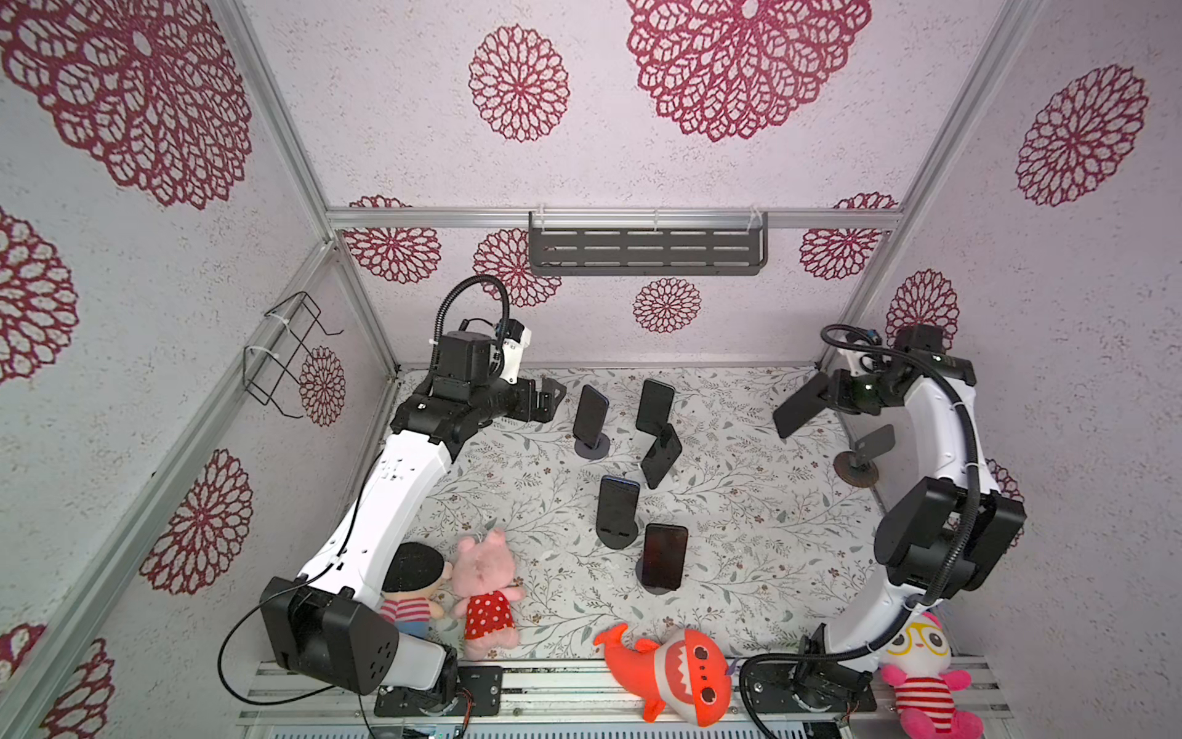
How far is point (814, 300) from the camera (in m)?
1.137
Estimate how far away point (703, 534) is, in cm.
93.7
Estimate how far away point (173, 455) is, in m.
0.609
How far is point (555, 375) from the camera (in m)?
1.224
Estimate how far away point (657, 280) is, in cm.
109.6
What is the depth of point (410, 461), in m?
0.491
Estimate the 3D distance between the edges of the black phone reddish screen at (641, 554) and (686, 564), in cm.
7.9
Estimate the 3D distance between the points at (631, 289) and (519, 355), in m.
0.524
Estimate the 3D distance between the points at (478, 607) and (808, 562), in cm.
63.0
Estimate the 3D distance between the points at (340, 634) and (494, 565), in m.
0.435
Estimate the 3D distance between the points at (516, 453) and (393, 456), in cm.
56.6
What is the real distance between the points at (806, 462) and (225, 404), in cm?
110.0
